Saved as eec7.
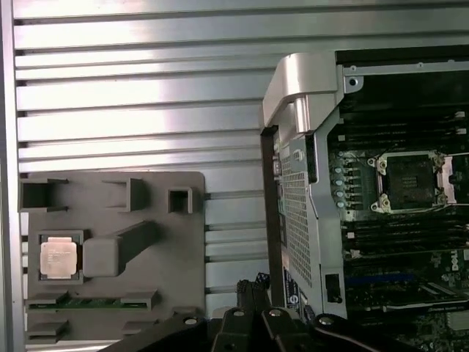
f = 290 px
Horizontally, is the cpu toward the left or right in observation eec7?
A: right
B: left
B
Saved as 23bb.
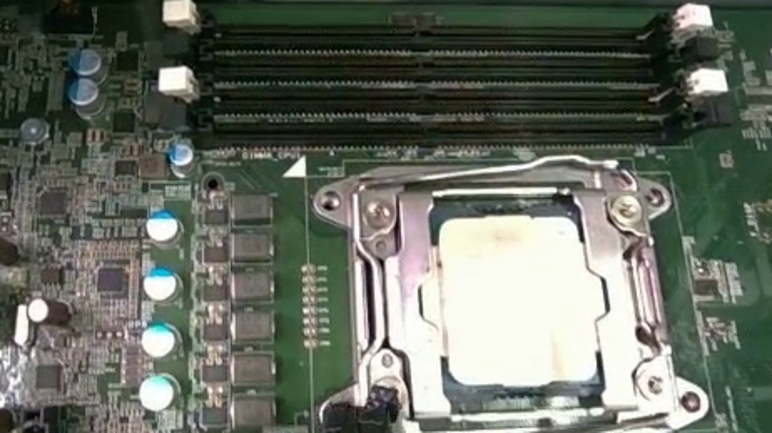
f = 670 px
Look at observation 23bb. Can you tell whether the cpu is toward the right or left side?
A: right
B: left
A
